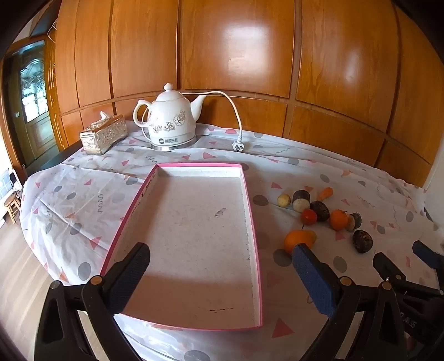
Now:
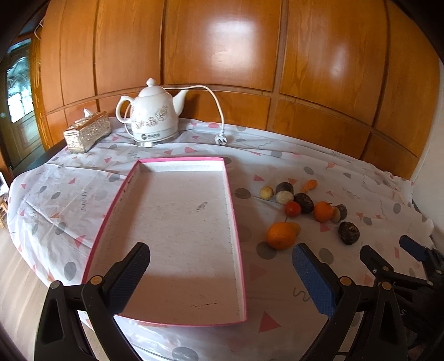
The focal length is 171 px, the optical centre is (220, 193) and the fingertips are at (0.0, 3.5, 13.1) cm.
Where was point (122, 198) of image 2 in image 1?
[140, 201]
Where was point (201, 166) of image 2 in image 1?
[219, 172]
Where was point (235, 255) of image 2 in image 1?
[253, 261]
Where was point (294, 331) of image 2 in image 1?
[306, 338]
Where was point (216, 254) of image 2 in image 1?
[233, 260]
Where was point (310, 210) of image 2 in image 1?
[326, 218]
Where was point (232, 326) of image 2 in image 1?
[247, 331]
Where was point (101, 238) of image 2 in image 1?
[119, 241]
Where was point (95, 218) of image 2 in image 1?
[112, 220]
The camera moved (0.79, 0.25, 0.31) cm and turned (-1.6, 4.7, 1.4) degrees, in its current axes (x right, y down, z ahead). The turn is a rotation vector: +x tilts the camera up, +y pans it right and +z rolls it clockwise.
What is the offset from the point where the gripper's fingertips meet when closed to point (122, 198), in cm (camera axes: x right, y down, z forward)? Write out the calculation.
In image 1: (140, 201)
Lens distortion: too large to triangulate
Depth ≈ 26.2 cm
Right of the camera ≈ -17.0 cm
Down from the camera ≈ 0.8 cm
Offset = (right, down, depth) - fingertips = (-17.0, 0.8, 26.2) - (0.0, 3.5, 13.1) = (-17.0, -2.7, 13.1) cm
Is that point where the fingertips would close? no
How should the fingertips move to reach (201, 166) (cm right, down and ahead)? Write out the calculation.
In image 1: (219, 172)
Lens distortion: small
Without the rotation = (219, 172) rotated by (1.6, -4.7, -1.4) degrees = (204, 167)
Disparity in x = 204 - 201 = 3 px, too small to triangulate
Depth ≈ 35.1 cm
Right of the camera ≈ -4.1 cm
Down from the camera ≈ -5.7 cm
Offset = (right, down, depth) - fingertips = (-4.1, -5.7, 35.1) - (0.0, 3.5, 13.1) = (-4.1, -9.2, 22.0) cm
Is that point where the fingertips would close? no
